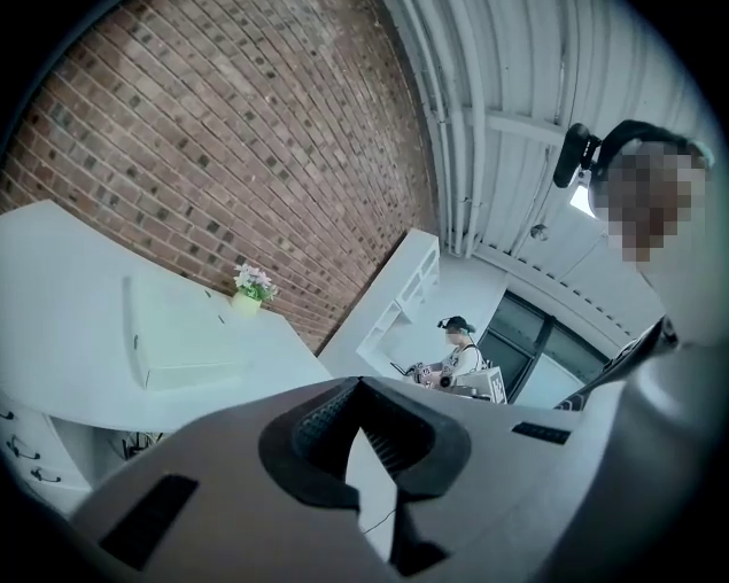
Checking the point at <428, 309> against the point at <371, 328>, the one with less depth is the point at <371, 328>.
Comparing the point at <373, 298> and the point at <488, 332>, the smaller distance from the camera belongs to the point at <373, 298>.
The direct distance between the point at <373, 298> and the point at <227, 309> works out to 1.03m.
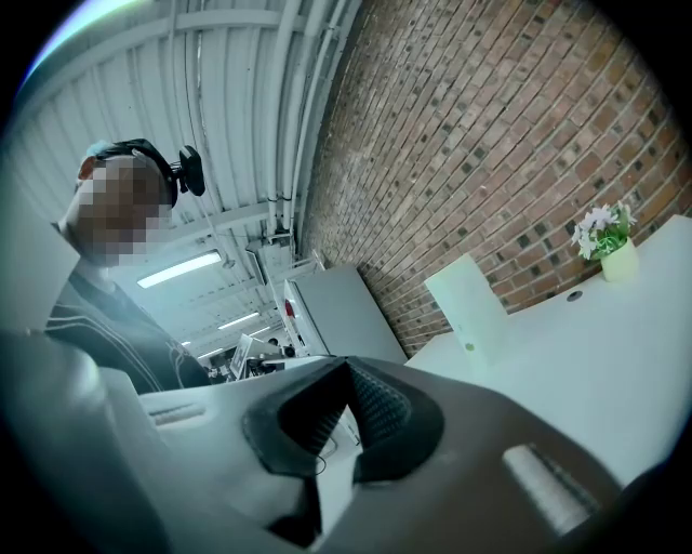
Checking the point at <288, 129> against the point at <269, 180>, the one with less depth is the point at <288, 129>.
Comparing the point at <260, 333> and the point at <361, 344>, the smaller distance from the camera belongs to the point at <361, 344>.
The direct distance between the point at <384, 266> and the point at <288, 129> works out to 1.32m.
